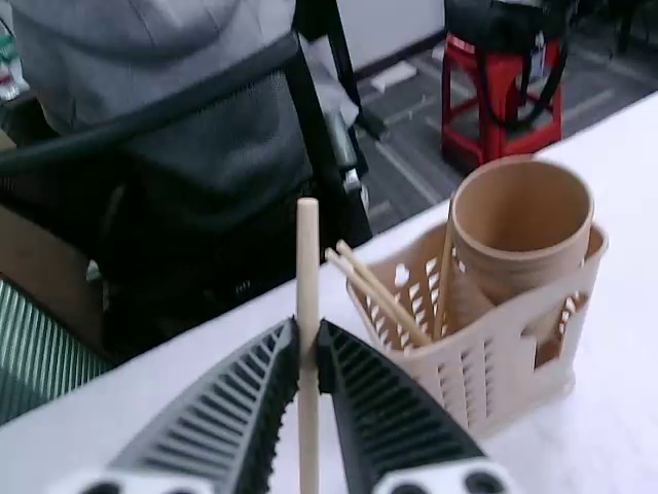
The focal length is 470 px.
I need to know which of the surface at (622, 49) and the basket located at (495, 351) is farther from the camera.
The surface at (622, 49).
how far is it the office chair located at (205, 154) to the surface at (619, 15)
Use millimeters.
1950 mm.
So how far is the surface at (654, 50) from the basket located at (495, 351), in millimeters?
2016 mm.
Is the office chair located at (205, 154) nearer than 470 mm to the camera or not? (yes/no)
No.
